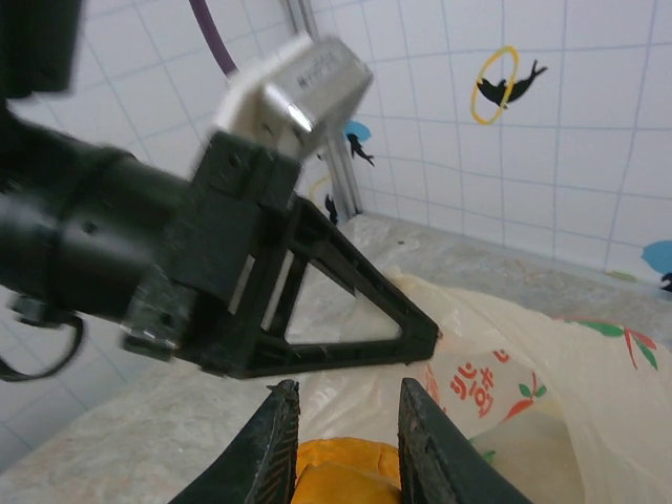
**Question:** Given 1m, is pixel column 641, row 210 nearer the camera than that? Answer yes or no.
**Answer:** yes

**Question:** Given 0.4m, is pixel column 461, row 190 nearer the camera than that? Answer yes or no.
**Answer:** no

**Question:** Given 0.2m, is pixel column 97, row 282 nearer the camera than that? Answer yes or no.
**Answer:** yes

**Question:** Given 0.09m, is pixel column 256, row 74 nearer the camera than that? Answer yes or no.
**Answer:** no

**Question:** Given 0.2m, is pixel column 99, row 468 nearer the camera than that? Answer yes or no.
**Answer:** no

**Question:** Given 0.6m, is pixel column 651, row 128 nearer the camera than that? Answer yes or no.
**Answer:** yes

